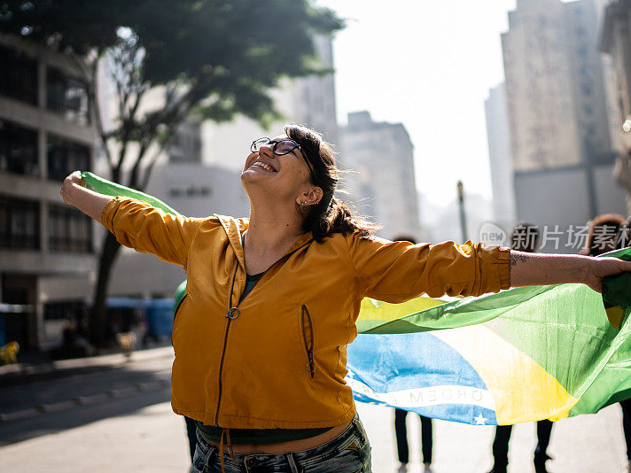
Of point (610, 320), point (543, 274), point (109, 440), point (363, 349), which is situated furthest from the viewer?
point (109, 440)

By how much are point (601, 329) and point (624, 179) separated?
34446 millimetres

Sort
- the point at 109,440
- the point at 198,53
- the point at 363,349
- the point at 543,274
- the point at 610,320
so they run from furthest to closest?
1. the point at 198,53
2. the point at 109,440
3. the point at 363,349
4. the point at 610,320
5. the point at 543,274

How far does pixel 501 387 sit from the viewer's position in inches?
129

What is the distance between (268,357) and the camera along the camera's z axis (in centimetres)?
204

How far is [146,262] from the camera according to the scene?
4475 cm

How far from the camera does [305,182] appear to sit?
2.45m

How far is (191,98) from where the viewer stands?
23081 mm

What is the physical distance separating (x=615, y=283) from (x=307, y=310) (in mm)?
1079

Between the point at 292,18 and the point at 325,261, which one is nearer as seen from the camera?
the point at 325,261

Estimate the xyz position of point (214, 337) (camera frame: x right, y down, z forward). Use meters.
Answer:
(-0.35, 0.35, 2.12)

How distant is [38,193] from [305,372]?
29497mm

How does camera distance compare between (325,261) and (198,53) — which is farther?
(198,53)

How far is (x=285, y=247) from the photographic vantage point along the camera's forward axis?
2.35m

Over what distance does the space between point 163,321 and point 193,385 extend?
111 feet

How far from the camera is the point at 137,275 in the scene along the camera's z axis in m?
44.5

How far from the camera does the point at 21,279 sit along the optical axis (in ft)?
93.4

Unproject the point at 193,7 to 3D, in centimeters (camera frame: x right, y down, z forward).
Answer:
(-413, -776, 2054)

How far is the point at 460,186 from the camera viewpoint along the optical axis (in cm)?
1446

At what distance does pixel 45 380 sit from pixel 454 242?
18.4 metres

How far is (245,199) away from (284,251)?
47.9 m

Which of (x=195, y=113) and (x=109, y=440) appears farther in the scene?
(x=195, y=113)

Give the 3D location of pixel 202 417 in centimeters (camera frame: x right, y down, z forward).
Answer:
(-39, 63, 211)
